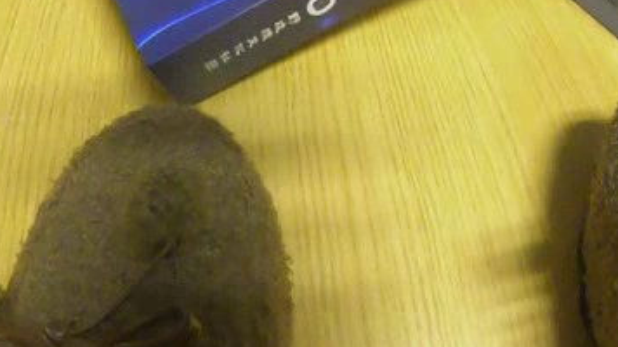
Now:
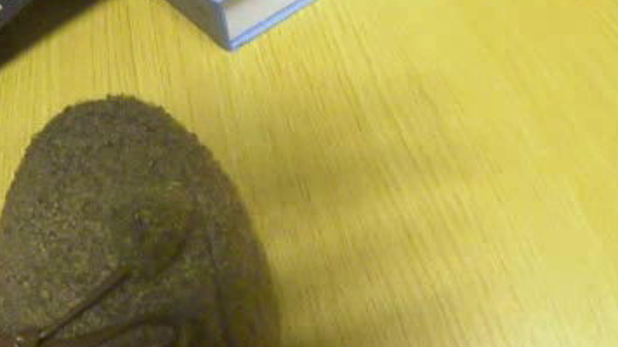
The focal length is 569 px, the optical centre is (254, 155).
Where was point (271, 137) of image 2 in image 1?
out of view
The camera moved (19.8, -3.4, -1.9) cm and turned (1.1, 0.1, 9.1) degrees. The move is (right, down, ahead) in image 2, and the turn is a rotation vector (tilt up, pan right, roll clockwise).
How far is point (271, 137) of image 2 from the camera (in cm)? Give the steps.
Match in image 1: out of view, so can't triangulate
Estimated depth ~ 23.8 cm
